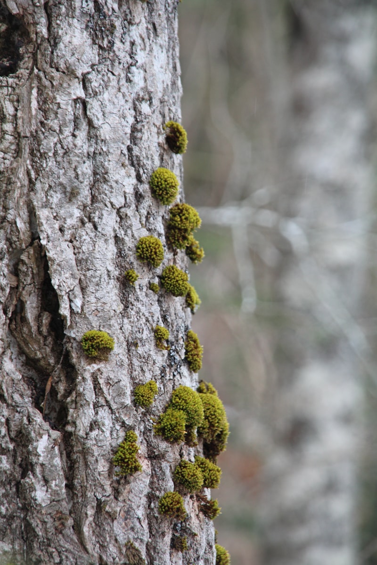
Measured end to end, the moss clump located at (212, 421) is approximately 5.3 centimetres.
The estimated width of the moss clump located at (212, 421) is 2.0 centimetres.
